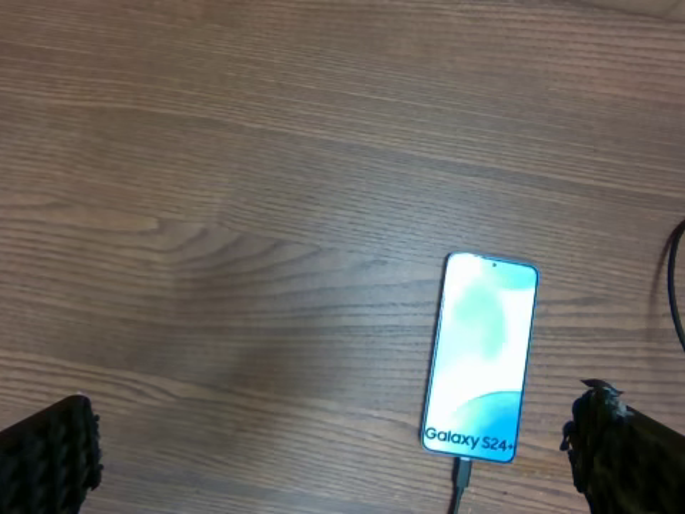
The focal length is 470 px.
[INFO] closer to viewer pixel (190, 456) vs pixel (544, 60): pixel (190, 456)
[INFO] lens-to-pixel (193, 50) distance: 0.383 m
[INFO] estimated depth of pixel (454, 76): 0.400 m
